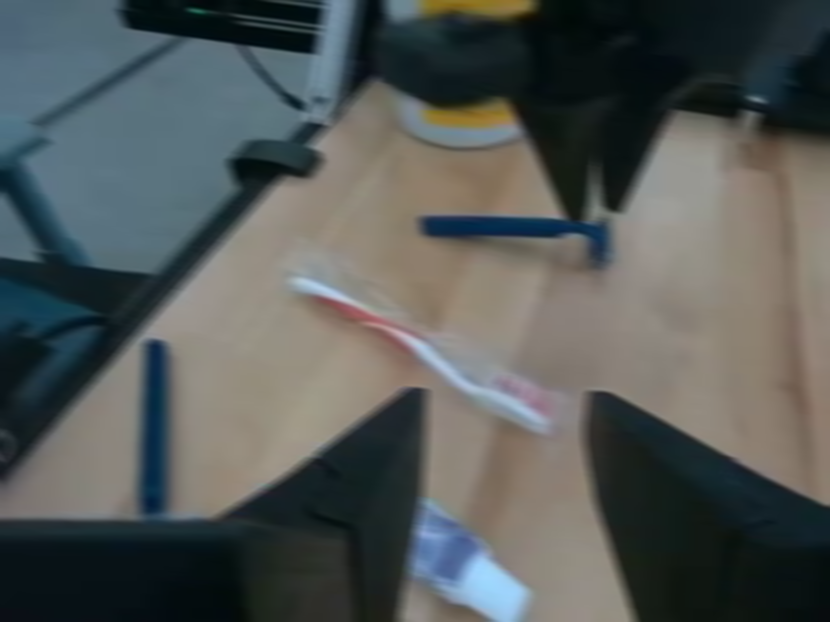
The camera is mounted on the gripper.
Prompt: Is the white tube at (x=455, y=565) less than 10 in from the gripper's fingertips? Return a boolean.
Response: True

